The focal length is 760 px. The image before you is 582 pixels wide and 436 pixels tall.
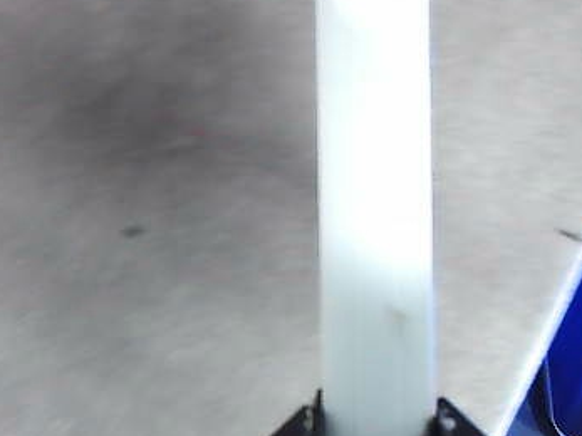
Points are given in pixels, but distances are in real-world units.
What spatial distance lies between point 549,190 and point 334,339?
6.50 inches

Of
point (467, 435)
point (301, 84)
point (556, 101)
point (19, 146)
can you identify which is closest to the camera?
point (467, 435)

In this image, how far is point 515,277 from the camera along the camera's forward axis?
0.843ft

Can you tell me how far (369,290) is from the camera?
0.114 meters

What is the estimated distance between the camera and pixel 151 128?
0.956 feet

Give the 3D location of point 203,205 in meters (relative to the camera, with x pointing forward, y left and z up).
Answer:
(0.285, 0.032, 0.004)

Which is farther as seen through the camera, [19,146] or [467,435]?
[19,146]

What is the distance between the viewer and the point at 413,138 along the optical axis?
4.52 inches

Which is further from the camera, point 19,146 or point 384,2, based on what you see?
point 19,146

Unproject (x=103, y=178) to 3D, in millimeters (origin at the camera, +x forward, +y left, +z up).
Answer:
(295, 69, 14)

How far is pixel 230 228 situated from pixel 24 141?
8.6 cm

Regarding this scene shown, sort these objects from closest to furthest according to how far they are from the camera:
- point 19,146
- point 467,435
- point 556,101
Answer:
1. point 467,435
2. point 556,101
3. point 19,146

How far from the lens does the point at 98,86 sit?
297 millimetres

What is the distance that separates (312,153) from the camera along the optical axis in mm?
276

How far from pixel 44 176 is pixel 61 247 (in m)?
0.027

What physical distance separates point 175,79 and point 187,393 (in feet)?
0.378

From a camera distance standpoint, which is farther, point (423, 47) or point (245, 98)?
point (245, 98)

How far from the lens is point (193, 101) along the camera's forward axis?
28.8 cm

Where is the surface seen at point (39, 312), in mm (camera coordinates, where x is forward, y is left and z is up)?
(299, 94, -36)

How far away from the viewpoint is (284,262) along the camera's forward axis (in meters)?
0.277

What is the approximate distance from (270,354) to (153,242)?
0.060 metres

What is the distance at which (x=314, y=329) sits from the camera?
27.3 cm

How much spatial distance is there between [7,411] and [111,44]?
144 mm
